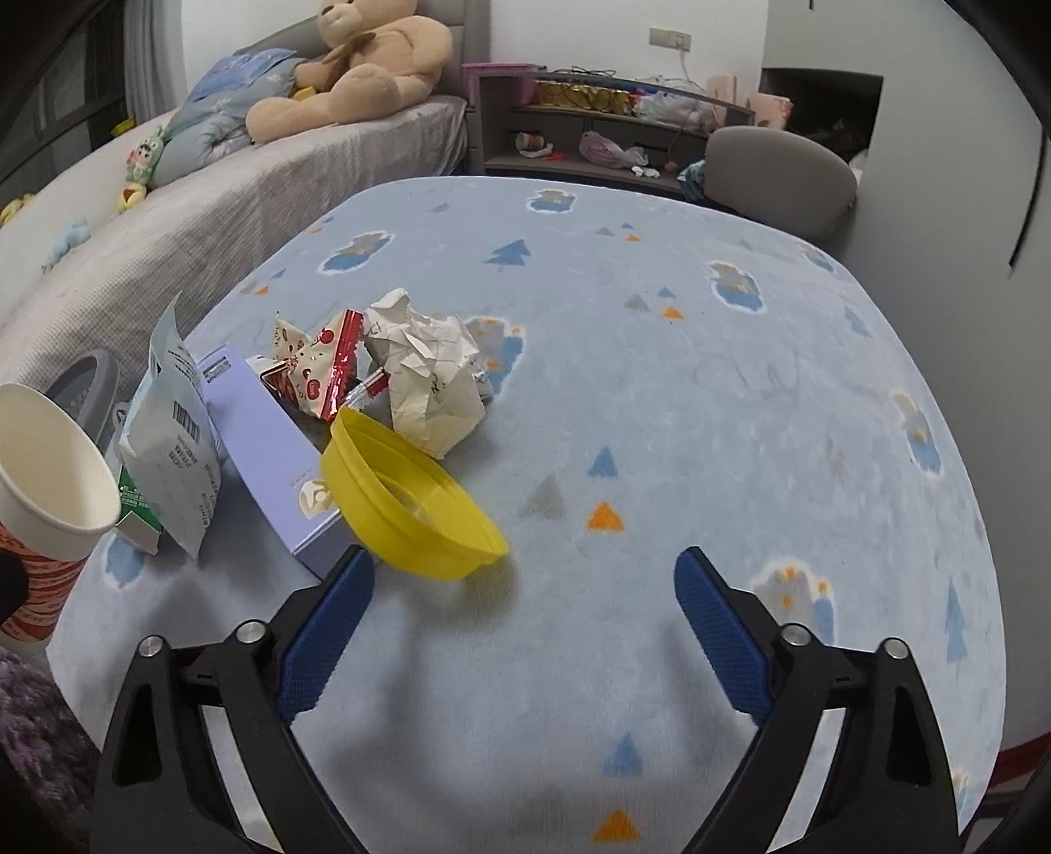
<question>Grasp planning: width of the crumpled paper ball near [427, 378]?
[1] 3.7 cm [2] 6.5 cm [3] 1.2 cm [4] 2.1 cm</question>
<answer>[1] 3.7 cm</answer>
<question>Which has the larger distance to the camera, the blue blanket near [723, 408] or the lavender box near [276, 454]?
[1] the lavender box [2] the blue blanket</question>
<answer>[2] the blue blanket</answer>
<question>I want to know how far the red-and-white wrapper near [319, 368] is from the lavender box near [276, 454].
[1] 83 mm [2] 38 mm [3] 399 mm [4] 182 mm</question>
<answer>[2] 38 mm</answer>
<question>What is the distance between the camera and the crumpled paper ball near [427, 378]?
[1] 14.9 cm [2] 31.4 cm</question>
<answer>[1] 14.9 cm</answer>
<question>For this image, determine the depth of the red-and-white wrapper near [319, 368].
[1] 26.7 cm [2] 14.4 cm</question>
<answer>[2] 14.4 cm</answer>
